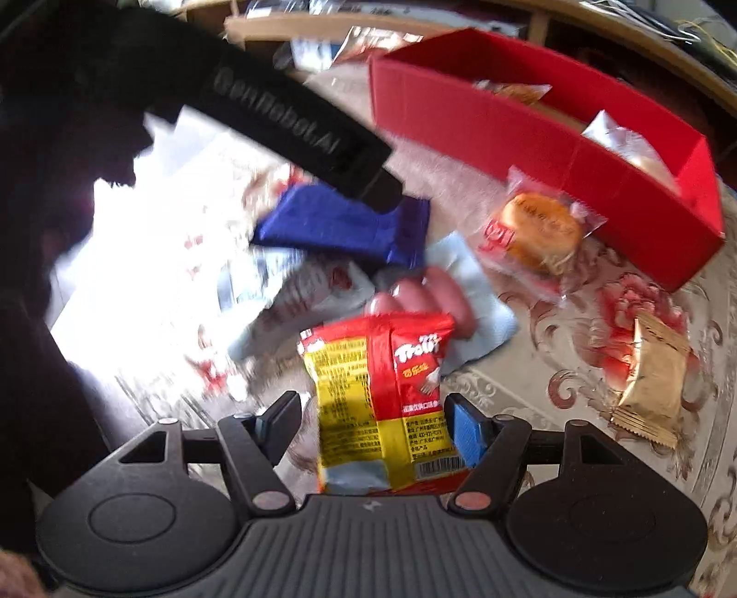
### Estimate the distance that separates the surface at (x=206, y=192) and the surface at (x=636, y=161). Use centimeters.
33.4 centimeters

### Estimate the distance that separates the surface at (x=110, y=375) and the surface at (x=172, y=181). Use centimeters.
18.3 centimeters

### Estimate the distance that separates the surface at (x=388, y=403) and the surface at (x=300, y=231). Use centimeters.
10.5 centimeters

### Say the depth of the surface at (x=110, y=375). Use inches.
7.1 inches

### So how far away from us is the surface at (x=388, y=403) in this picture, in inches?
5.1 inches

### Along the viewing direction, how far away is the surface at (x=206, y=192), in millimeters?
244 millimeters

